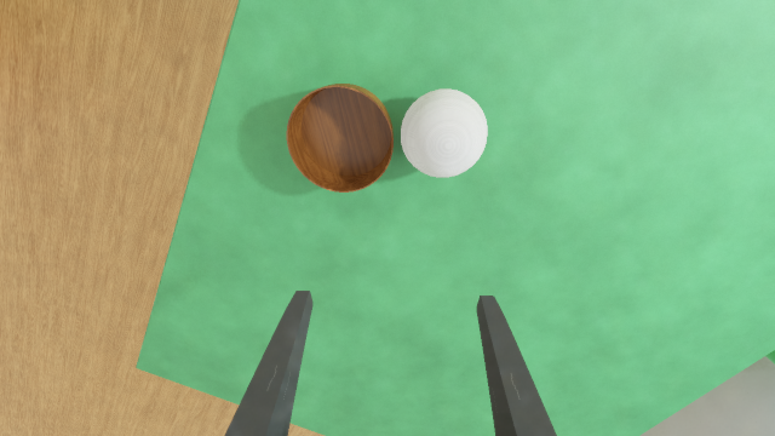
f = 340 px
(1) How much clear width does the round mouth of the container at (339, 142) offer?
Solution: 6.9 centimetres
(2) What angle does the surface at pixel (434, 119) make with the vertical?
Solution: 53 degrees
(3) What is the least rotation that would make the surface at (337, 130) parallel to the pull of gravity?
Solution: 90 degrees
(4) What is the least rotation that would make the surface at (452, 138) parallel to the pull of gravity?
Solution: 81 degrees
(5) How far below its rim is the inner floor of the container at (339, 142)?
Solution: 2.8 centimetres
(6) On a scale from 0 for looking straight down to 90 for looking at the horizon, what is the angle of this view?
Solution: 27 degrees
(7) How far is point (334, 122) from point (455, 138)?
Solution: 9.4 centimetres
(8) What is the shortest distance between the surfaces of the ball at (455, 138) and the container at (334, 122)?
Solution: 0.5 centimetres
